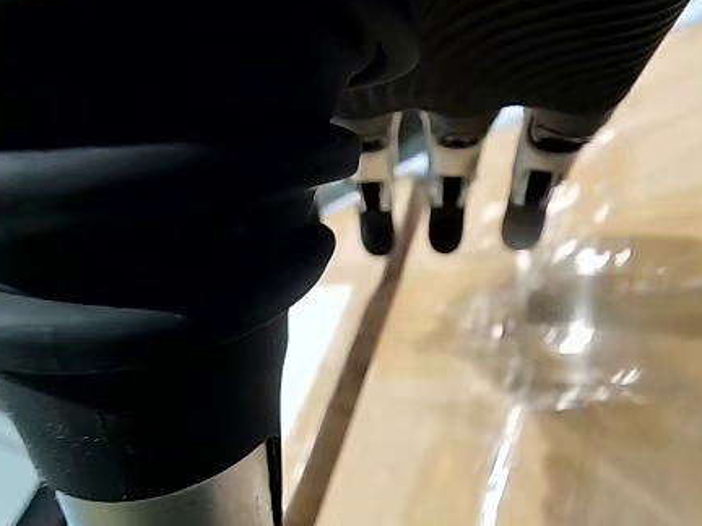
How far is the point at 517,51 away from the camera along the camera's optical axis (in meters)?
0.078

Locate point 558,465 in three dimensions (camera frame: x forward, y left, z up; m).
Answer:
(0.115, -0.051, -0.050)

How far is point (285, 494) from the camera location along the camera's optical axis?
19.5 cm

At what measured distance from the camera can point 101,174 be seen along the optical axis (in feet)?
0.151

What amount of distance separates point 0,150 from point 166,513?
48mm

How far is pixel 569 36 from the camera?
0.245 ft

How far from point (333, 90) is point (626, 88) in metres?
0.062

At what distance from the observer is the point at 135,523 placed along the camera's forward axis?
0.213 feet

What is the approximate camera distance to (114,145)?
4.6 cm

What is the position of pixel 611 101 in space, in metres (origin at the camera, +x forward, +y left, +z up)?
(0.091, -0.048, 0.030)

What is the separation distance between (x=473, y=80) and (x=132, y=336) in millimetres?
66

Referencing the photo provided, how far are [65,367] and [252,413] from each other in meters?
0.023

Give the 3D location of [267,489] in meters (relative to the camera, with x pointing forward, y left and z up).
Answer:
(0.075, 0.013, -0.035)

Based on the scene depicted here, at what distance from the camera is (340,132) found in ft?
0.198

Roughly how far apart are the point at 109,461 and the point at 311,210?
0.131 ft

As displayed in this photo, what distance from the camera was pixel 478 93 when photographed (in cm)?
8.7

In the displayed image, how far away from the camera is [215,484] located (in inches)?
2.59

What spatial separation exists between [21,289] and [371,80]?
0.163 ft
